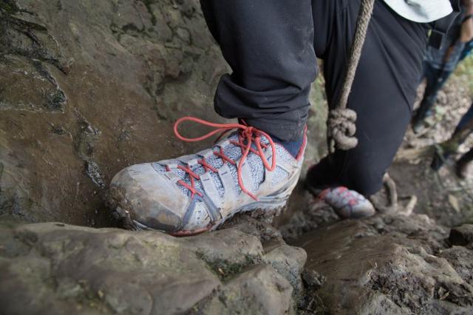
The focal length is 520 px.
What depth does the camera see the shoe sole seen at <256, 211> at in cm? Roughly is fine.

About 77 cm.

what is distance of the hiking shoe seen at <208, 183> to the camera
[cm] Roughly is fine.

It's roughly 68 cm from the lens.

Guess how far the rope knot seen at <341, 129> is from the lens. [cm] Roughly is fine.

The depth is 84 cm.

Does point <169, 143> sit beyond the 30 cm mark from the camera?

Yep

Point <49, 95> and point <374, 55>: which one is nearer to the camera?

The closer one is point <49, 95>.

